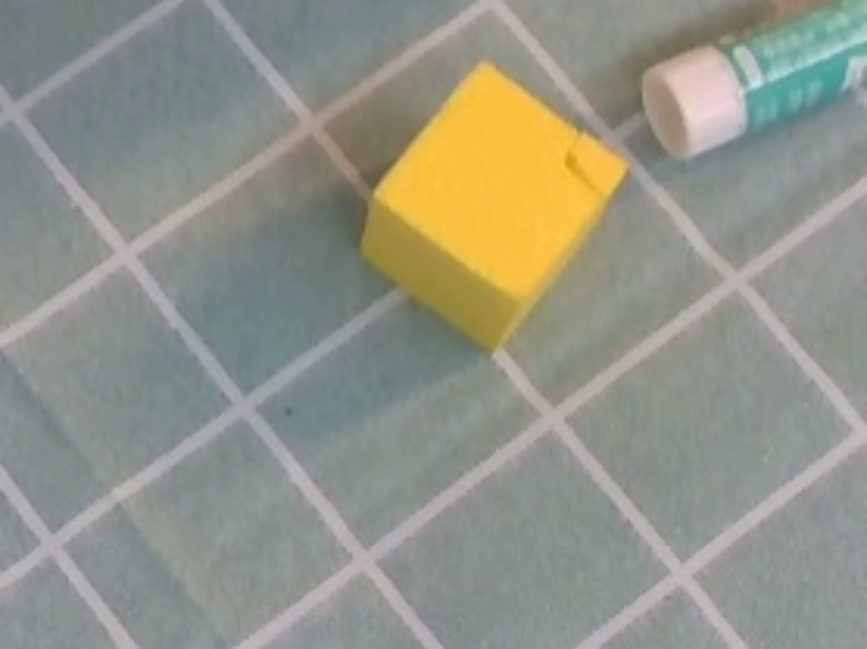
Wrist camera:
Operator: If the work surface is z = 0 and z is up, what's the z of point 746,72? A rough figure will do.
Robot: It's 2 cm up.
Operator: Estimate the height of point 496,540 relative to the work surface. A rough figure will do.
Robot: It's 0 cm up.
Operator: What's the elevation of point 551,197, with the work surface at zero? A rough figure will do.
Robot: Its height is 4 cm.
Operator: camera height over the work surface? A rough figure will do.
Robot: The camera is at 36 cm.
